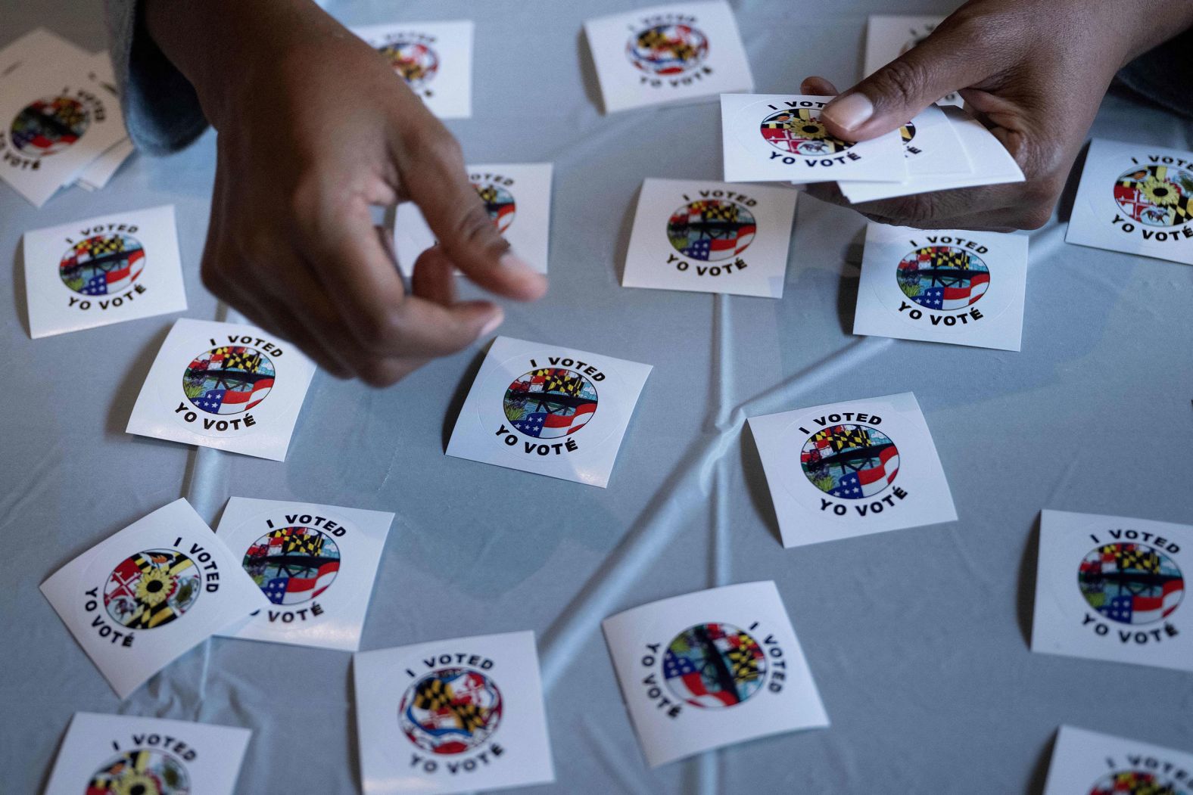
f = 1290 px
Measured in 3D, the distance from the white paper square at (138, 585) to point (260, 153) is 151 millimetres.
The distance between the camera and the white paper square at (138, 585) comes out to 435 millimetres.
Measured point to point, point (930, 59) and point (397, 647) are 272 millimetres apart.
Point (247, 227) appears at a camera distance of 400 millimetres.
